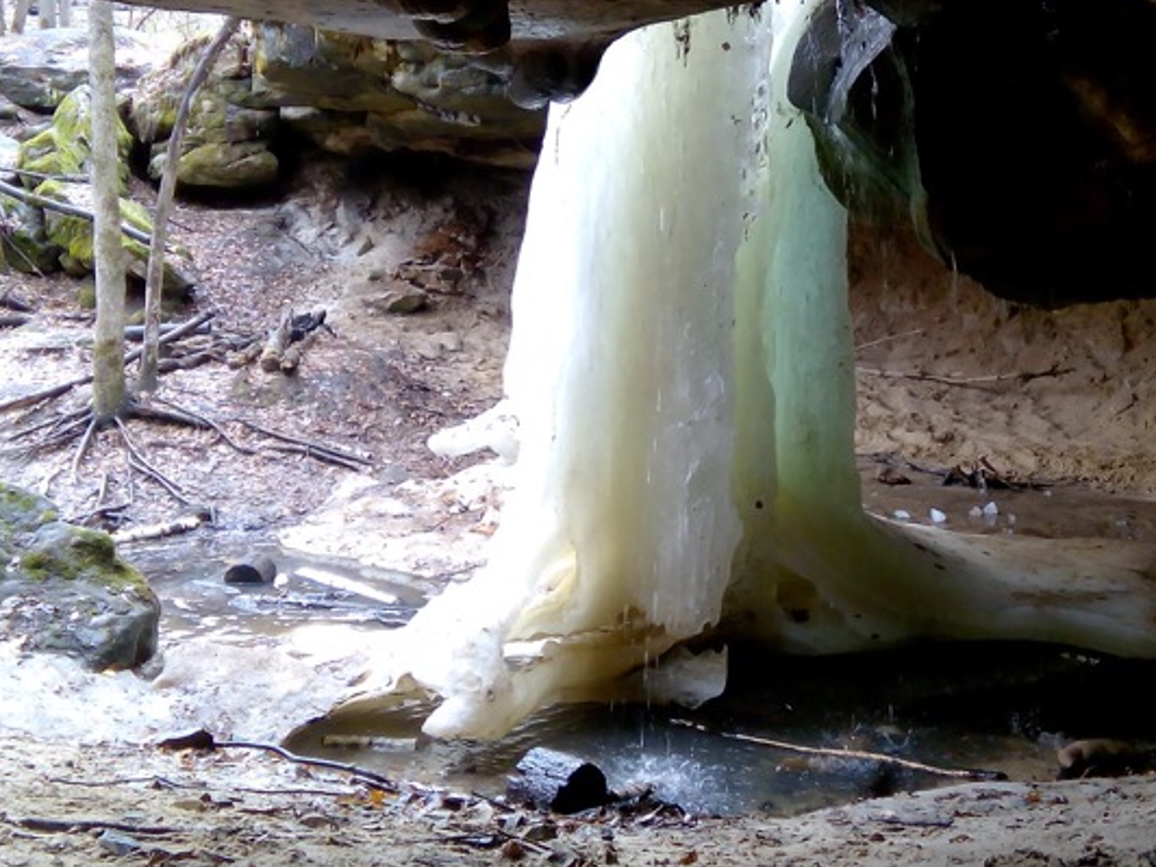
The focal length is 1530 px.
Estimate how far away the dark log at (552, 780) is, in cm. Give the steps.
Edges: (511, 771), (612, 798)
Physical span ≈ 38.0 cm
Apparent span = √((612 − 511)² + (798 − 771)²) = 105 px
Distance from the camera = focal length × physical span / apparent span = 1530 × 38.0 / 105 = 553.7 cm
